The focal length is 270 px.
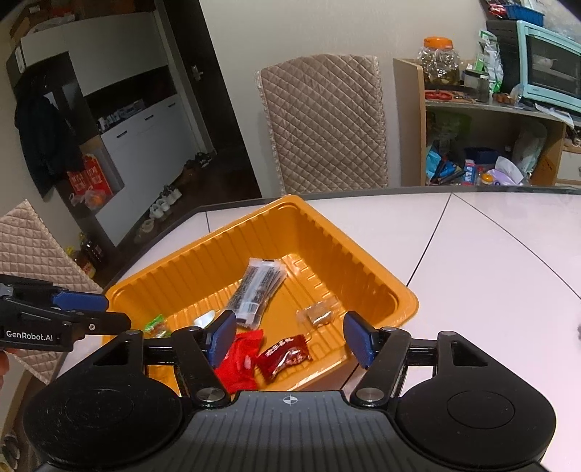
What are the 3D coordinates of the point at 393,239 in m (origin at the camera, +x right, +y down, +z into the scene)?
(0.133, -0.015, 0.331)

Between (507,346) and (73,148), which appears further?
(73,148)

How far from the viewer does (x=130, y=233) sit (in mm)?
1965

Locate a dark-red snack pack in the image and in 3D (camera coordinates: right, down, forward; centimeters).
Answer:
(285, 358), at (-0.4, 9.5, 22.8)

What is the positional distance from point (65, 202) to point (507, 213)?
2585 millimetres

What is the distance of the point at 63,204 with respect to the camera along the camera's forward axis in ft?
5.26

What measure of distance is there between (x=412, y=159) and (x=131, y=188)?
6.865 feet

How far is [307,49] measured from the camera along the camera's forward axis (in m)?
0.88

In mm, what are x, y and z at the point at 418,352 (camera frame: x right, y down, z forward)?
(43, 34, 79)

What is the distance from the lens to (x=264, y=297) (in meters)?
0.28

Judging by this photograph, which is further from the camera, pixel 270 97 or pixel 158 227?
pixel 158 227

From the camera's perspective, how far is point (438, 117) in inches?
36.69

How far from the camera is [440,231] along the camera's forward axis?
0.32 meters

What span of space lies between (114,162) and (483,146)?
7.950 ft

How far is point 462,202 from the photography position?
1.152 feet

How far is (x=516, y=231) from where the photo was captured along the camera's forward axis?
0.926 feet

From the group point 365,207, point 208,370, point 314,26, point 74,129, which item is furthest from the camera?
point 74,129

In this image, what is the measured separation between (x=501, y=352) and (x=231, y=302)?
0.934 ft
